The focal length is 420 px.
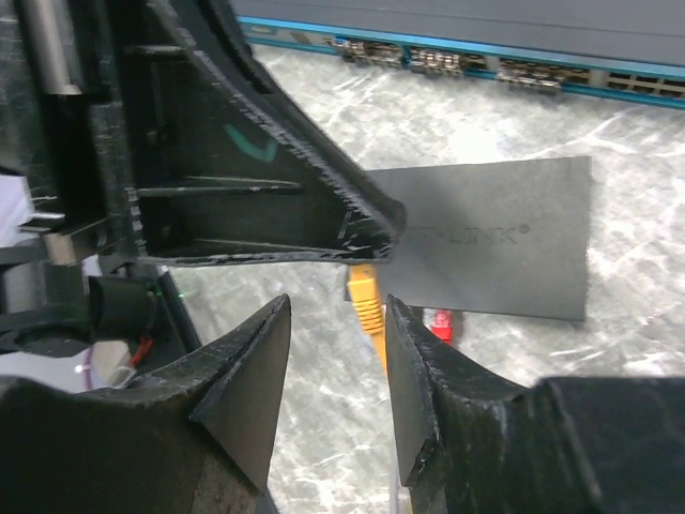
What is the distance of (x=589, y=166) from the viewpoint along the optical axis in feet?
0.822

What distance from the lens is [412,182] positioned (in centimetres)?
30.1

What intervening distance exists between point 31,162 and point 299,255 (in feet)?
0.256

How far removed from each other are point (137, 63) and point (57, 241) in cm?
5.4

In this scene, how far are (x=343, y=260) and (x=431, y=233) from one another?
16.2cm

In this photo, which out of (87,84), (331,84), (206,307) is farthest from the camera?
(206,307)

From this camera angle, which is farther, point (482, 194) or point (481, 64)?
point (481, 64)

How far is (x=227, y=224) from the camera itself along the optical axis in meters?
0.139

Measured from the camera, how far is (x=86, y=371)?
1.538 ft

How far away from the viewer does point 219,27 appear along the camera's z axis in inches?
5.03

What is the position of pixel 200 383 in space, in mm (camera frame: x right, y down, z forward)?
(-26, 22, 73)

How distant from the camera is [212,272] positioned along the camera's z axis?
41.1cm

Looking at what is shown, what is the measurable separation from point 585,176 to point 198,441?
0.260 metres

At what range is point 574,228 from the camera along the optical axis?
0.819 ft

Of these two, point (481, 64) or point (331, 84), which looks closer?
point (481, 64)

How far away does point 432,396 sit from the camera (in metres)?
0.069

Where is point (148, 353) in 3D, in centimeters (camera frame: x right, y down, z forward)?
(-20.5, 10.0, 42.4)

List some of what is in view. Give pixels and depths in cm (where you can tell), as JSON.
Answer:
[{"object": "small flat black box", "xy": [502, 236], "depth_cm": 26.8}, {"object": "yellow cable", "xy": [365, 300]}, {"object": "red plug", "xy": [441, 324], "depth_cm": 28.6}]
